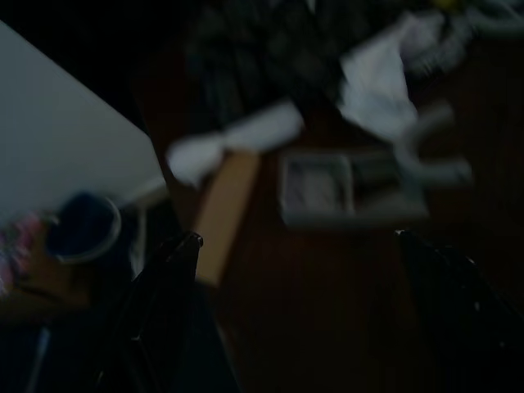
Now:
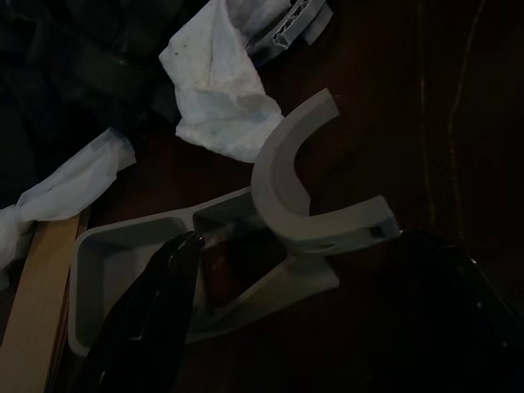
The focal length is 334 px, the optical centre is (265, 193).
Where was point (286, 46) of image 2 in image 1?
[427, 73]
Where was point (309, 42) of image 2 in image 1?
[445, 72]
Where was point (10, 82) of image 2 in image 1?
[244, 61]
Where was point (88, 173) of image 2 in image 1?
[277, 125]
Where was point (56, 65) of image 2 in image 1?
[280, 57]
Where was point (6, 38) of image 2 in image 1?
[250, 35]
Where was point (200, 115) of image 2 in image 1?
[362, 105]
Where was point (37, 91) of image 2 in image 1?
[257, 69]
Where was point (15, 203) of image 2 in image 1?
[223, 133]
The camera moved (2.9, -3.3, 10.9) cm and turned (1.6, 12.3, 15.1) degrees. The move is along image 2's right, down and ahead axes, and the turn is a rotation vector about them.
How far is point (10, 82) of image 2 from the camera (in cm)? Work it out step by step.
Same point in image 1: (244, 61)
Lens distortion: small
Without the rotation = (244, 61) rotated by (-1.6, -12.3, -15.1) degrees = (137, 85)
Parallax in x = 137 - 10 = 127 px
Pixels from centre = 137 - 265 = -128 px
Depth = (focal length * move right - pixels from centre * move ahead) / parallax = (334 * 2.9 - (-128) * 10.9) / 127 = (968.6 - (-1395.2)) / 127 = 2363.8 / 127 = 18.6 cm
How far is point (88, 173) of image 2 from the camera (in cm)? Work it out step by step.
Same point in image 1: (277, 125)
Lens distortion: small
Without the rotation = (277, 125) rotated by (-1.6, -12.3, -15.1) degrees = (188, 142)
Parallax in x = 188 - 88 = 100 px
Pixels from centre = 188 - 265 = -77 px
Depth = (focal length * move right - pixels from centre * move ahead) / parallax = (334 * 2.9 - (-77) * 10.9) / 100 = (968.6 - (-839.3)) / 100 = 1807.9 / 100 = 18.1 cm
